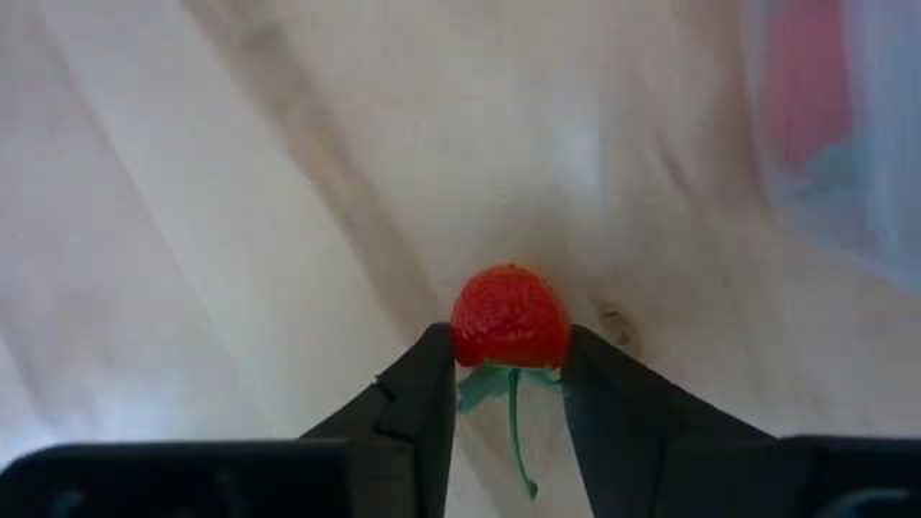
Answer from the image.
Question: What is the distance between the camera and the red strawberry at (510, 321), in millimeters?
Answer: 94 millimeters

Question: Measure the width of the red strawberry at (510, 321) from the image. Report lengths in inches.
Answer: 1 inch

